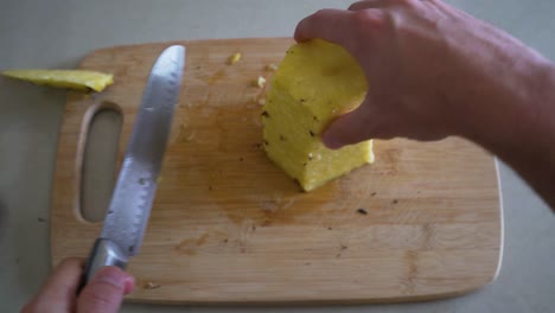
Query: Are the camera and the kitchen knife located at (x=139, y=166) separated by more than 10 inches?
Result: Yep
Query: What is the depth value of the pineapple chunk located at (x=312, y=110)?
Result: About 19.3 inches from the camera.
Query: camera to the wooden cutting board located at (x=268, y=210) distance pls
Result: Its depth is about 21.9 inches.
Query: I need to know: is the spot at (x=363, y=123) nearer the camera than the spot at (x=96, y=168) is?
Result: Yep
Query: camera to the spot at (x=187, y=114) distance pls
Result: It's roughly 23.5 inches from the lens.
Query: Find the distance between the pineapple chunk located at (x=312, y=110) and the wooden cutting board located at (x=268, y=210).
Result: approx 4.4 inches
